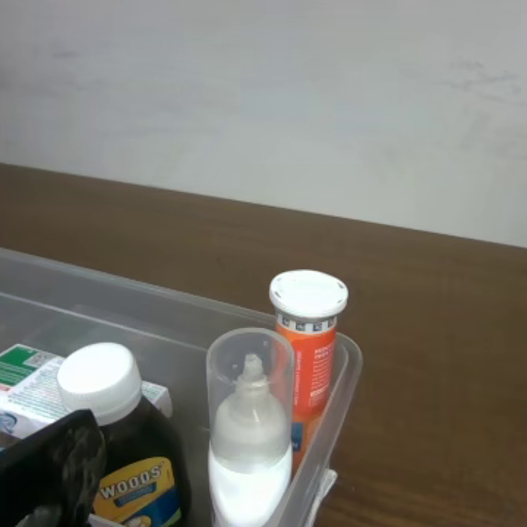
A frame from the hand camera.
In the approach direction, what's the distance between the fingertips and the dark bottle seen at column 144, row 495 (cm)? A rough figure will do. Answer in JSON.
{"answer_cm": 8}
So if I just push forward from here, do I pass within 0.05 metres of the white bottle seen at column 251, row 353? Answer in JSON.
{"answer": true}
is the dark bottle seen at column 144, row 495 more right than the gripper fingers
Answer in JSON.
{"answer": false}
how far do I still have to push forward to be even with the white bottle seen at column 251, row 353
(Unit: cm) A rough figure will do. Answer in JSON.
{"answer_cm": 7}
